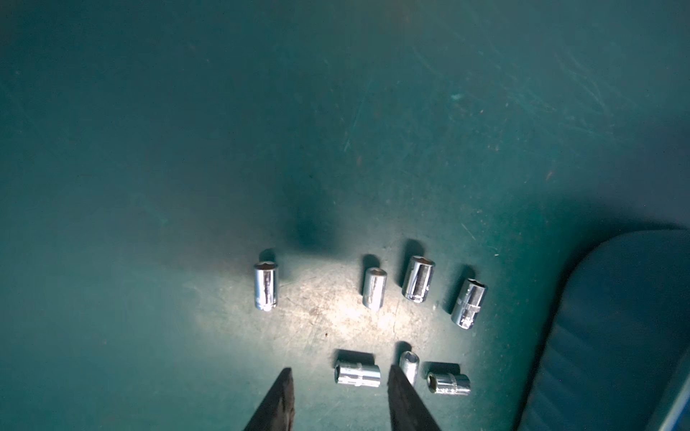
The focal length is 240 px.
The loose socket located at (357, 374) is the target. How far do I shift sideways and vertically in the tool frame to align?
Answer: Right by 0.9 cm; down by 5.0 cm.
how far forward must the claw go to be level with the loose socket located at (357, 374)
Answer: 2.7 cm.
